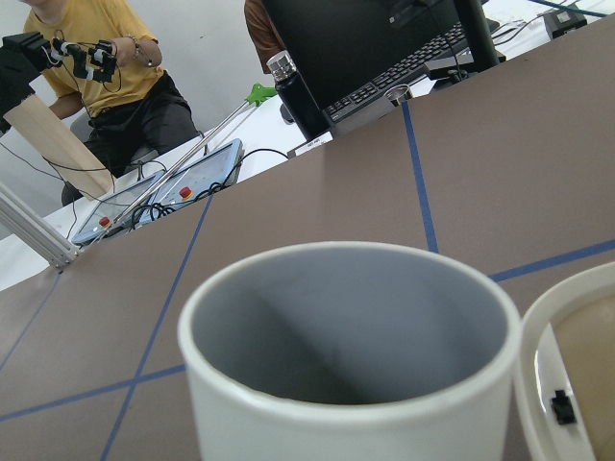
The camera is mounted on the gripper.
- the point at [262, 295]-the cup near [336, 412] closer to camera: the cup near [336, 412]
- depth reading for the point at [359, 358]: 16.4 centimetres
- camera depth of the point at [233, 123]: 144.8 centimetres
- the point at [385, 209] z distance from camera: 55.7 centimetres
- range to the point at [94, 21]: 180.9 centimetres
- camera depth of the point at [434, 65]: 85.1 centimetres
